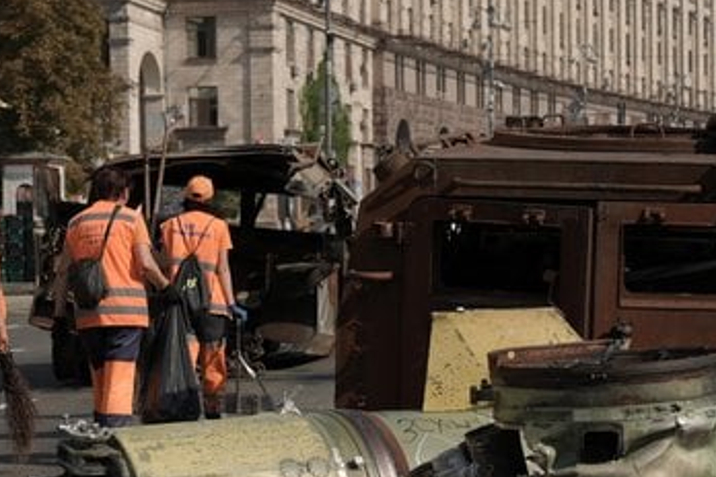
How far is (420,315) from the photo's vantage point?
10.2m

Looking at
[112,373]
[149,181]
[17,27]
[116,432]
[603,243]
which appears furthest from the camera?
[17,27]

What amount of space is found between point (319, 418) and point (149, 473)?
0.81m

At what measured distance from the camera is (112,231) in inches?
467

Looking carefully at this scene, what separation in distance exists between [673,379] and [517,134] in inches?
209

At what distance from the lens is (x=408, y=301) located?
10.2 meters

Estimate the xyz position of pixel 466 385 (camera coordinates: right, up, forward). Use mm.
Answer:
(440, -599, 9149)

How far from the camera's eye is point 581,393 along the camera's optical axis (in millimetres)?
6338

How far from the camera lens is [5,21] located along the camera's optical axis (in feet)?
232

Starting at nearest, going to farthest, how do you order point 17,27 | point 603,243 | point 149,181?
point 603,243
point 149,181
point 17,27

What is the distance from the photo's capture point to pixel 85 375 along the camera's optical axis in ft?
65.6

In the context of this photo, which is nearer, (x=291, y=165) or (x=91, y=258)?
(x=91, y=258)

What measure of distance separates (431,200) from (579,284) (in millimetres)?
774

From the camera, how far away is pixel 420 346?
1022cm

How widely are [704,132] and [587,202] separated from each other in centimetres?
112

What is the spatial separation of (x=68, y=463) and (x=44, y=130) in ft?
210

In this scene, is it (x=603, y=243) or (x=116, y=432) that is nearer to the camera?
(x=116, y=432)

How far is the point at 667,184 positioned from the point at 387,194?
127 centimetres

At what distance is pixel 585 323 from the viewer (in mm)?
9910

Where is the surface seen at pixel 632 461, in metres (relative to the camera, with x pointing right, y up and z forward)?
(0.78, -0.63, 6.33)

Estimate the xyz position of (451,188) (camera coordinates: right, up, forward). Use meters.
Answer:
(0.42, 0.23, 10.09)

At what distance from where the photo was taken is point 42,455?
1359 centimetres

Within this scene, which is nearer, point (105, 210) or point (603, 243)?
point (603, 243)
